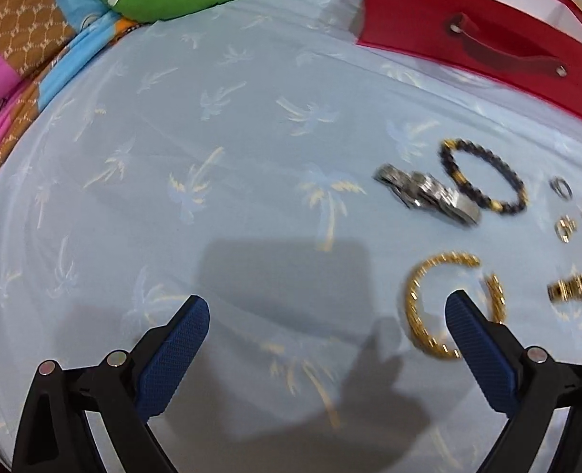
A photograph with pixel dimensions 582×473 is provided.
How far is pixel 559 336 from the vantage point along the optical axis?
114 millimetres

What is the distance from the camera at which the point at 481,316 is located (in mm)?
83

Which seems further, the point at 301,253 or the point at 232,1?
the point at 232,1

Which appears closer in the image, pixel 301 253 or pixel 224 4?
pixel 301 253

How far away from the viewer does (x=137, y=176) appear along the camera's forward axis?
0.632 feet

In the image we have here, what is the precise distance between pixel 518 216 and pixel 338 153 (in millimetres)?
132

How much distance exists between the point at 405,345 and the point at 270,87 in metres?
0.216

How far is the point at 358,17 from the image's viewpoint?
0.952 ft

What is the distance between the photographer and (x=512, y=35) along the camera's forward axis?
168mm

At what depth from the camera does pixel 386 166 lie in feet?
0.561

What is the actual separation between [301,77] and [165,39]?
9.23 inches

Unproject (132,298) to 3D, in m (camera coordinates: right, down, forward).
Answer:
(-0.093, 0.038, 0.152)

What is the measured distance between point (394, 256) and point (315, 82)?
0.163 m

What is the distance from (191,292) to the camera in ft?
0.498

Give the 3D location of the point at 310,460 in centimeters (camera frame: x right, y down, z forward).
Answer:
(0.5, 10.7, 10.9)

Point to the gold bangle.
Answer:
(413,302)

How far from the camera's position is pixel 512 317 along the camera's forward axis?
0.416 feet

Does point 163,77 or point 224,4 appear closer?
point 163,77
